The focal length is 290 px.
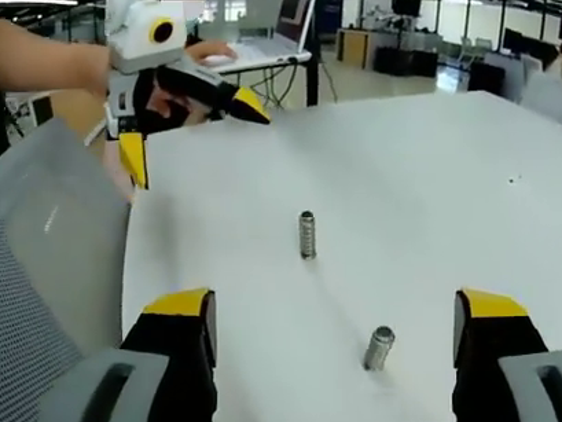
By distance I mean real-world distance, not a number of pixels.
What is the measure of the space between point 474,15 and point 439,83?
65.44 inches

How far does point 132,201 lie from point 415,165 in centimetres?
46.8

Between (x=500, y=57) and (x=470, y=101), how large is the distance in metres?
3.769

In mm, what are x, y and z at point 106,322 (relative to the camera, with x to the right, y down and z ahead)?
(-189, 124, 255)

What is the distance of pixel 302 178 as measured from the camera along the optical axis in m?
0.443

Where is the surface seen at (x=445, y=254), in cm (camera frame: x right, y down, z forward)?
(18.2, 5.5, 28.9)

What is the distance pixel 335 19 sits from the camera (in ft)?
14.957

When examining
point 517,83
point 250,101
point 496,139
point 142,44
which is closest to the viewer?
point 142,44

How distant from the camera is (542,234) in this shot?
28.1 cm

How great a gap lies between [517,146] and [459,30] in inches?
206.92

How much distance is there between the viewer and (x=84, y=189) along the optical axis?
327mm

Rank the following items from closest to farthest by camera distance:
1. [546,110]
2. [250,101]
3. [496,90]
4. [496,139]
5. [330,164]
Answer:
[250,101], [330,164], [496,139], [546,110], [496,90]

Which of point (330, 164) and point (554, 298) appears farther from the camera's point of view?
point (330, 164)

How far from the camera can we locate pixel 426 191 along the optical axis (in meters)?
0.390

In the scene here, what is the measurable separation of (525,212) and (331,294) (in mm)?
323

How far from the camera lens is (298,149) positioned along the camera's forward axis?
528 millimetres

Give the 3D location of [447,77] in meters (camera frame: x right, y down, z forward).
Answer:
(2.853, -2.268, 4.061)

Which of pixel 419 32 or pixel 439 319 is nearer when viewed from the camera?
pixel 439 319

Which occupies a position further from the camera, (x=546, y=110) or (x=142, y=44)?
(x=546, y=110)

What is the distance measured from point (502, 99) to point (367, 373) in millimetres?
1152

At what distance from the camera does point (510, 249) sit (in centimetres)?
27.5

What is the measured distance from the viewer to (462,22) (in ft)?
12.121

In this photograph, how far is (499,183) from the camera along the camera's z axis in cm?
38.9
